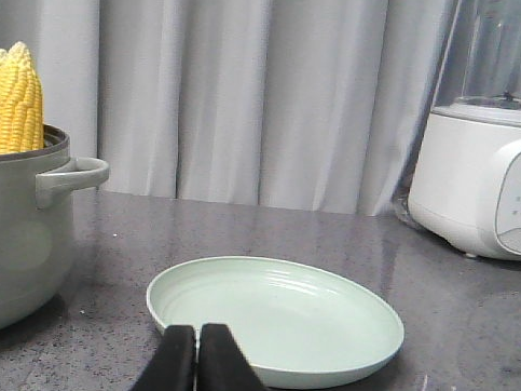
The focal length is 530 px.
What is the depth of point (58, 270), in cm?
40.9
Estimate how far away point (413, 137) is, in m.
0.788
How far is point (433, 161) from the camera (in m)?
0.708
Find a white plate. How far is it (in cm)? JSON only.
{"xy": [311, 328], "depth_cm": 43.1}
